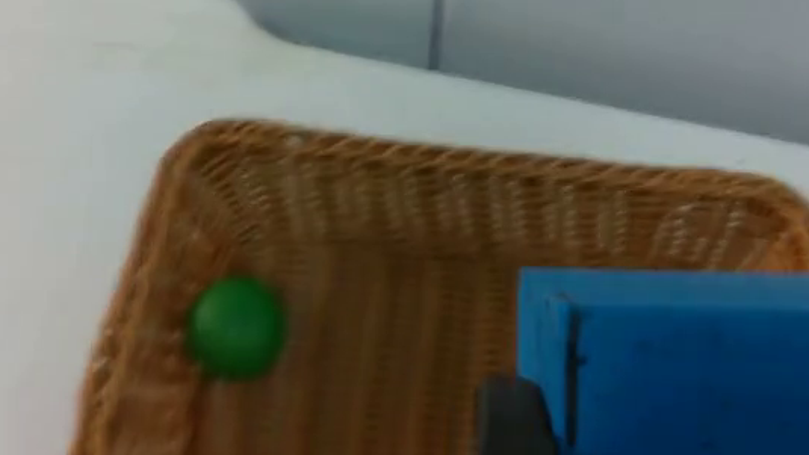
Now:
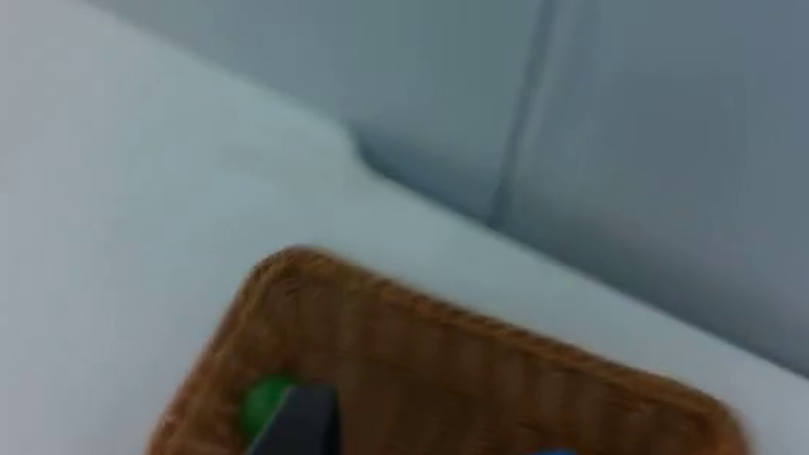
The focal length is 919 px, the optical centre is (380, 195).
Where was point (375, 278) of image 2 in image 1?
[322, 134]
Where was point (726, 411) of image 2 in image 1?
[782, 187]
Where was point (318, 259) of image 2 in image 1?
[243, 126]
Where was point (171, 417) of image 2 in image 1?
[100, 363]
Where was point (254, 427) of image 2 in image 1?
[213, 348]
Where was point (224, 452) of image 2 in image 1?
[180, 392]
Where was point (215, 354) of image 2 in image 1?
[139, 270]
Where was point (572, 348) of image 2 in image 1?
[582, 159]
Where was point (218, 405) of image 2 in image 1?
[159, 334]
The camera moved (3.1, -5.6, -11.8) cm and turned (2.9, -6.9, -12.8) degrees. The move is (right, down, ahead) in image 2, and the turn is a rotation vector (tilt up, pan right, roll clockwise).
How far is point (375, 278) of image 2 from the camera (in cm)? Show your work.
In image 1: (322, 134)
Lens distortion: small
With the camera's turn undone = (322, 134) rotated by (-2.9, 6.9, 12.8) degrees = (442, 181)
Shift in y = 181 - 278 = -97 px
Pixels from centre = 181 - 195 = -14 px
Depth = (focal length × move down - pixels from centre × move ahead) / shift = (919 × (-5.6) - (-14) × (-11.8)) / (-97) = (-5146.4 - 165.2) / (-97) = -5311.6 / (-97) = 54.8 cm
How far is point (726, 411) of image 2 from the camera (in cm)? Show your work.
In image 1: (782, 187)
Lens distortion: small
With the camera's turn undone = (782, 187) rotated by (-2.9, 6.9, 12.8) degrees = (908, 342)
Shift in x = 908 - 726 = 182 px
Pixels from centre = 908 - 380 = 528 px
Depth = (focal length × move right - pixels from centre × move ahead) / shift = (919 × 3.1 - 528 × (-11.8)) / 182 = (2848.9 - (-6230.4)) / 182 = 9079.3 / 182 = 49.9 cm
